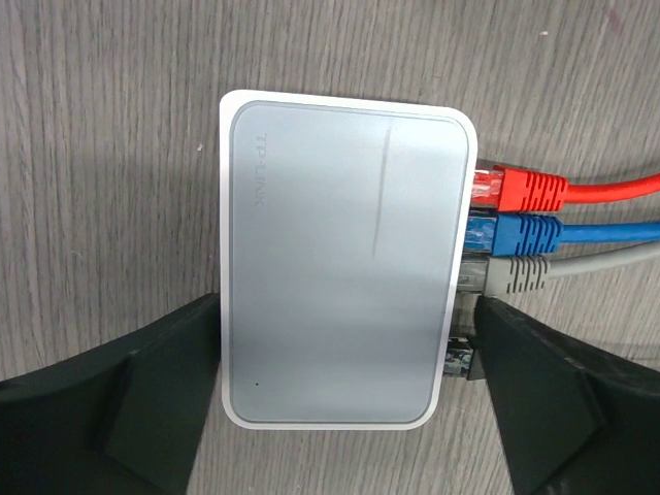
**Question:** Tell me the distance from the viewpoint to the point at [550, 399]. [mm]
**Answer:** Approximately 91 mm.

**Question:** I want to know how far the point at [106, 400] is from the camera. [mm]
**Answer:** About 82 mm.

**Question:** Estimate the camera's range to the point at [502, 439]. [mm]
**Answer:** Roughly 121 mm from the viewpoint.

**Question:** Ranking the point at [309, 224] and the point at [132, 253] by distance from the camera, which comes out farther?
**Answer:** The point at [132, 253], I'd say.

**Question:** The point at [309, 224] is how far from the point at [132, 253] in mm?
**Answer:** Approximately 64 mm.

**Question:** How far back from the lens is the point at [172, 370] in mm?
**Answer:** Maybe 109 mm.

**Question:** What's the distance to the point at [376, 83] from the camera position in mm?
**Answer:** Roughly 135 mm from the viewpoint.

